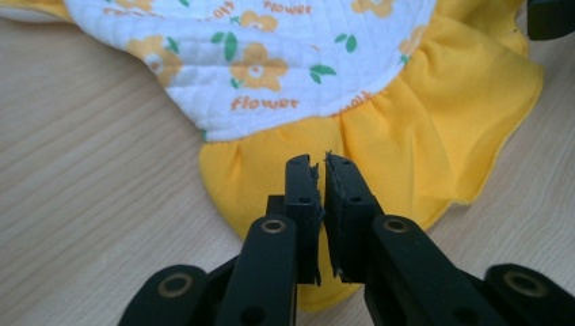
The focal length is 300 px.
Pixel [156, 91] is 0 mm above the work surface.
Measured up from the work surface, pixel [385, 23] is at 16 mm.
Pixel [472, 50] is 15 mm above the work surface.
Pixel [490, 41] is 16 mm above the work surface.
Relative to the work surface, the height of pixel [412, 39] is 15 mm.
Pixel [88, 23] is 17 mm above the work surface.
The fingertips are 28 mm off the work surface.
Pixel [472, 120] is 0 mm above the work surface.
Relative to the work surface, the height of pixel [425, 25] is 17 mm.
